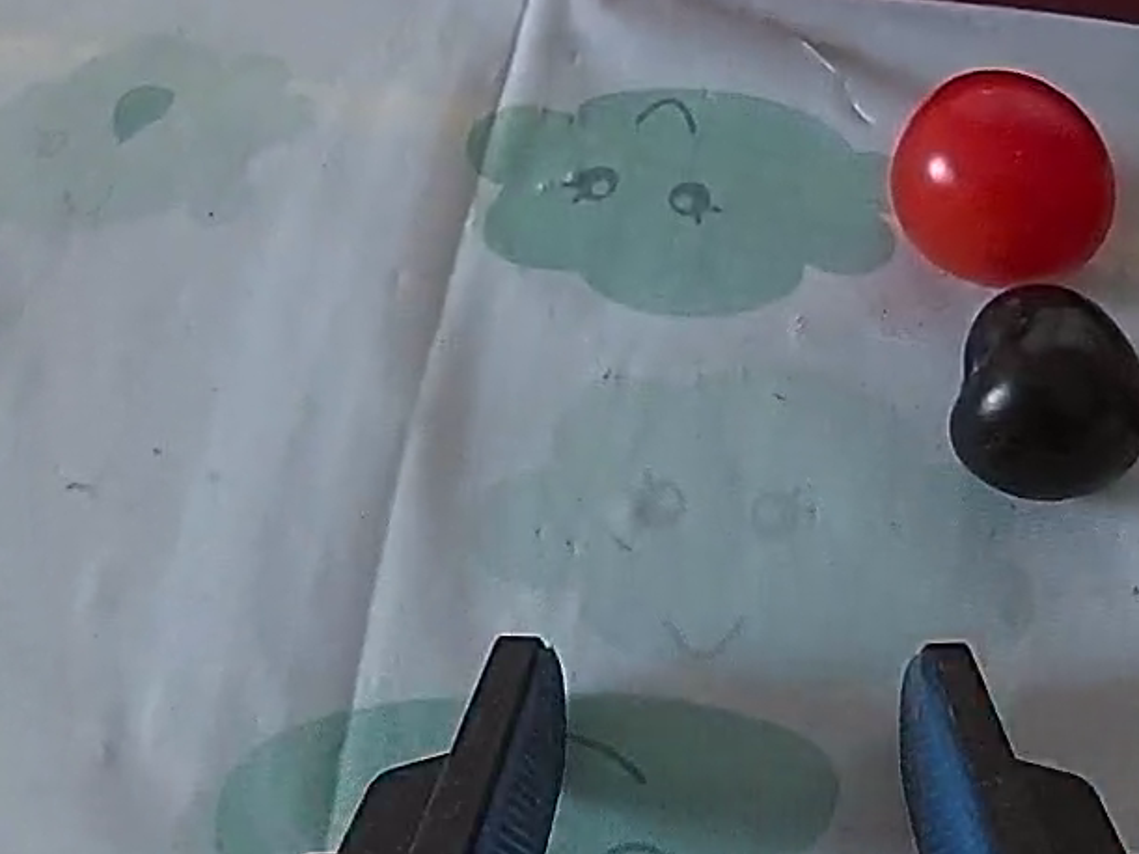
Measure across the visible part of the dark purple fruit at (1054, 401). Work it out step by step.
Actual size ≈ 2.6 cm
Edge pixels: (1033, 498), (1078, 293)
Size in the image = √((1078 - 1033)² + (498 - 293)²) = 210 px
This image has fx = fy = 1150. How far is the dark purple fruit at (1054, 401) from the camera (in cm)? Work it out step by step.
Distance = focal length · actual size / size in the image = 1150 · 2.6 / 210 = 14.2 cm
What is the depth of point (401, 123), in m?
0.176
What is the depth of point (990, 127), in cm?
14.6
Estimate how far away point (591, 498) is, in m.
0.143
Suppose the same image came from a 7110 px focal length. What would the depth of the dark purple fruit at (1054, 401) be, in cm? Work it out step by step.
Distance = focal length · actual size / size in the image = 7110 · 2.6 / 210 = 88.0 cm
